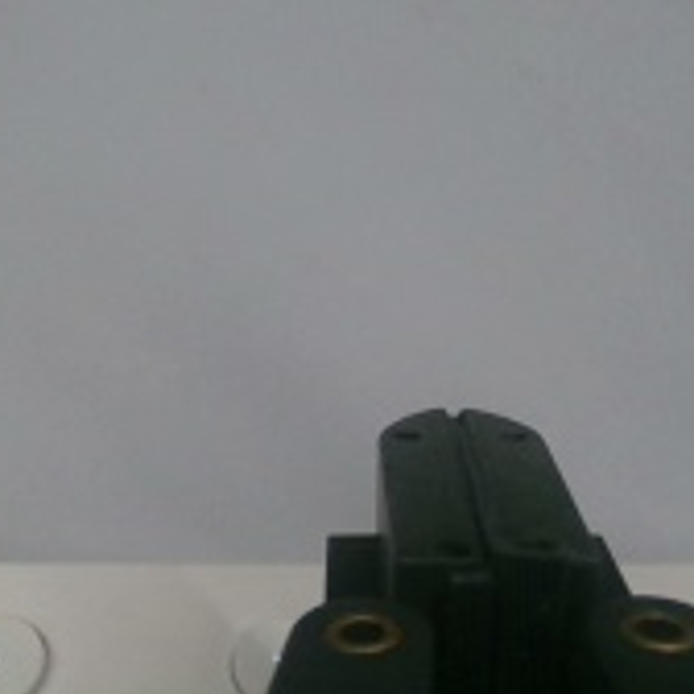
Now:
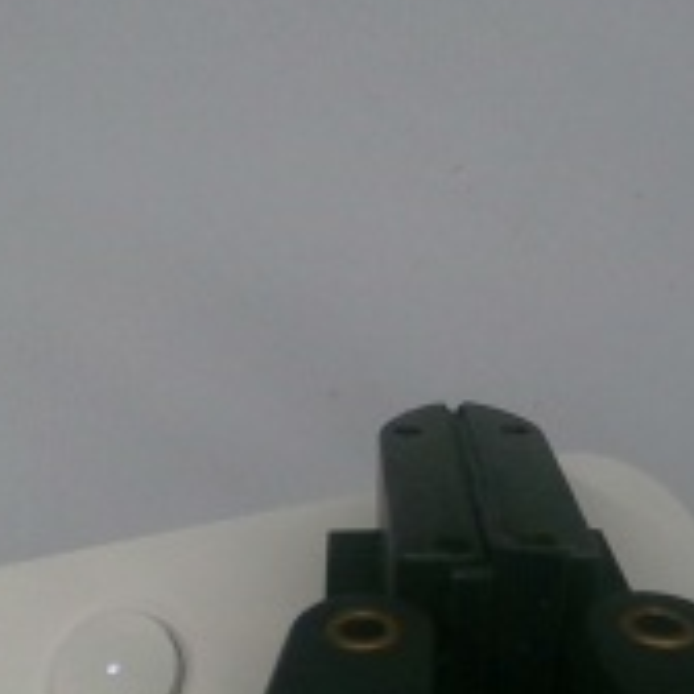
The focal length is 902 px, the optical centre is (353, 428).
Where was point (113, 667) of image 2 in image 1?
hidden
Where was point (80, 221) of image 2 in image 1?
[423, 295]
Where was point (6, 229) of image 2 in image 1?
[366, 289]
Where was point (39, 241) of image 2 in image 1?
[391, 305]
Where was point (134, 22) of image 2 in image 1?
[463, 135]
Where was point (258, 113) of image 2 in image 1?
[560, 235]
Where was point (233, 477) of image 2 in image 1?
hidden
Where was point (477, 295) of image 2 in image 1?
out of view
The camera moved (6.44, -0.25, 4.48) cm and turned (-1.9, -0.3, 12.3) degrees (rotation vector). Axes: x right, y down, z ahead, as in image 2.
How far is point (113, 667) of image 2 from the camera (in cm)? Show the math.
In image 1: hidden, so can't triangulate
Estimated depth ≈ 10.2 cm
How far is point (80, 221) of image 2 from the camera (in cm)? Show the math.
In image 1: (423, 295)
Lens distortion: small
Without the rotation = (423, 295) rotated by (1.9, 0.3, -12.3) degrees = (395, 252)
Disparity in x = 395 − 80 = 315 px
Pixels from centre = 395 − 353 = 42 px
Depth = (focal length × move right − pixels from centre × move ahead) / disparity = (902 × 6.44 − 42 × 4.48) / 315 = (5808.88 − 188.16) / 315 = 5620.72 / 315 = 17.8 cm
